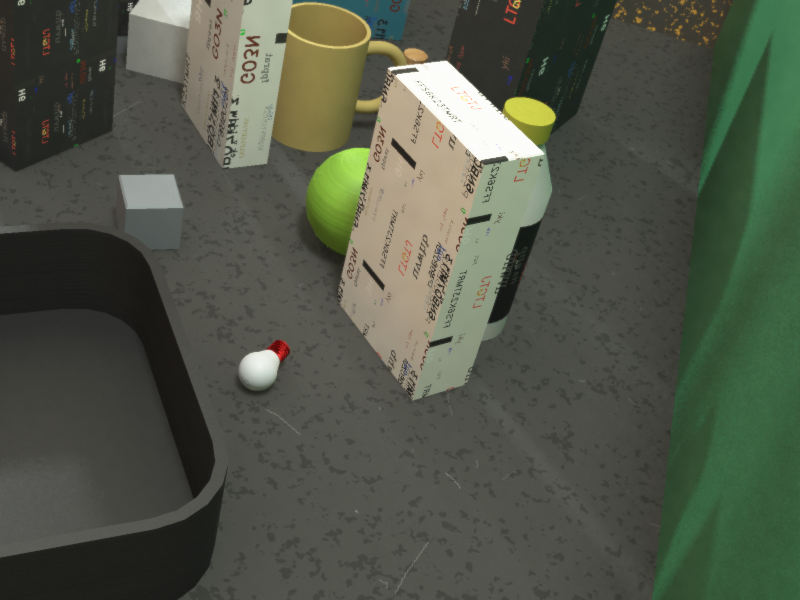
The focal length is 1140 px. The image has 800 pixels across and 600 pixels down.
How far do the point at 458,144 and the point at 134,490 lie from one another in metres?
0.242

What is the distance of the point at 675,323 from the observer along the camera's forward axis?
0.789 m

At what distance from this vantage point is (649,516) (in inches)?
25.46

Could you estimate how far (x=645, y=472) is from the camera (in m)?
0.673

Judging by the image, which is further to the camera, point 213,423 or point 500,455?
point 500,455

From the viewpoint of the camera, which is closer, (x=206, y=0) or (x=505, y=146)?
(x=505, y=146)

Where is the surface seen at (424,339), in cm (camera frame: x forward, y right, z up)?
(65.2, 1.4, -2.3)

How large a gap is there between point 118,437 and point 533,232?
268 millimetres

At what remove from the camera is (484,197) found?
1.928 ft

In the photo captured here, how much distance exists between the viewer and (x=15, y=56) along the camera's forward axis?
0.711m

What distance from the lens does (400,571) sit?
1.911ft

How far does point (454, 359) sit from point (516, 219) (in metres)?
0.102

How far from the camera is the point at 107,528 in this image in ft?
1.608

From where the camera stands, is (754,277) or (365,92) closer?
(754,277)

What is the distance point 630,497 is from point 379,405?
0.154 meters

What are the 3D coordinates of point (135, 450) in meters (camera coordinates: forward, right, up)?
(0.603, -0.140, -0.079)

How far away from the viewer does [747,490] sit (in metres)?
0.492
